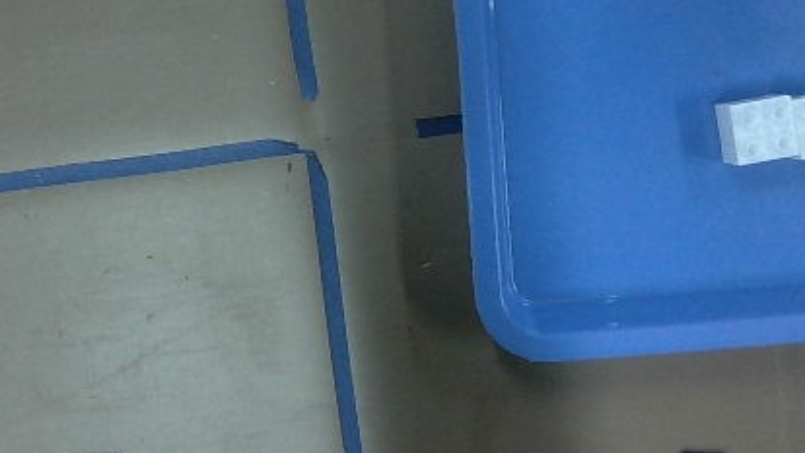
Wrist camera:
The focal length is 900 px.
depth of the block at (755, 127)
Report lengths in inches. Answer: 18.3 in
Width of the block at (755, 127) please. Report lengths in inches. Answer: 1.4 in
